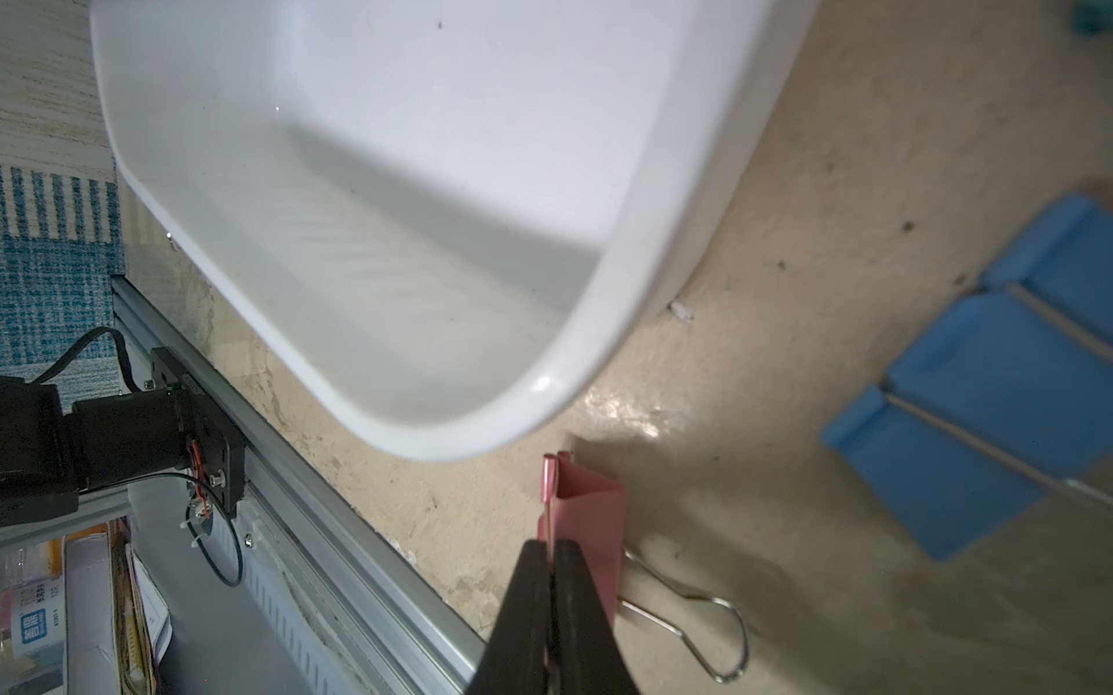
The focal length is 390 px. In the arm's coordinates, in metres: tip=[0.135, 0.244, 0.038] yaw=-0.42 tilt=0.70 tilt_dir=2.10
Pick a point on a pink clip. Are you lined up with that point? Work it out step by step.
Pink clip: pixel (587, 511)
Going straight down, the gripper lands at: (605, 515)
Gap right in the image: about 0.004 m
Gap up in the image: about 0.011 m
Image right, in the arm's axes = (cos(yaw), sin(yaw)) = (cos(-0.42), sin(-0.42)) = (0.913, -0.408)
Image up, in the arm's axes = (-sin(yaw), cos(yaw)) = (0.408, 0.913)
Move = gap right * image right + gap up * image up = 0.004 * (0.913, -0.408) + 0.011 * (0.408, 0.913) = (0.008, 0.008) m
Goal = tip + move = (0.135, 0.244) + (0.008, 0.008) = (0.143, 0.252) m
Length of the move = sqrt(0.008^2 + 0.008^2) = 0.011 m
Lined up (within 0.02 m)? 0.011 < 0.02, so yes
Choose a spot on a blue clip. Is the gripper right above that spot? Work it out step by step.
Blue clip: pixel (987, 421)
Going straight down, the gripper lands at: (605, 515)
Gap right in the image: about 0.074 m
Gap up in the image: about 0.042 m
Image right, in the arm's axes = (cos(yaw), sin(yaw)) = (cos(-0.42), sin(-0.42)) = (0.913, -0.408)
Image up, in the arm's axes = (-sin(yaw), cos(yaw)) = (0.408, 0.913)
Move = gap right * image right + gap up * image up = 0.074 * (0.913, -0.408) + 0.042 * (0.408, 0.913) = (0.085, 0.008) m
Goal = tip + move = (0.135, 0.244) + (0.085, 0.008) = (0.220, 0.252) m
Length of the move = sqrt(0.085^2 + 0.008^2) = 0.085 m
Lined up (within 0.02 m)? 0.085 >= 0.02, so no
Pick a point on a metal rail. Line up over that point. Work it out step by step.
Metal rail: pixel (318, 492)
Going straight down, the gripper lands at: (605, 515)
Gap right in the image: about -0.191 m
Gap up in the image: about -0.045 m (measured in the arm's xy plane; from this camera angle, the point appears above the landing spot)
Image right, in the arm's axes = (cos(yaw), sin(yaw)) = (cos(-0.42), sin(-0.42)) = (0.913, -0.408)
Image up, in the arm's axes = (-sin(yaw), cos(yaw)) = (0.408, 0.913)
Move = gap right * image right + gap up * image up = -0.191 * (0.913, -0.408) + (-0.045) * (0.408, 0.913) = (-0.193, 0.037) m
Goal = tip + move = (0.135, 0.244) + (-0.193, 0.037) = (-0.058, 0.281) m
Length of the move = sqrt((-0.193)^2 + 0.037^2) = 0.197 m
Already lined up (within 0.02 m)? 0.197 >= 0.02, so no
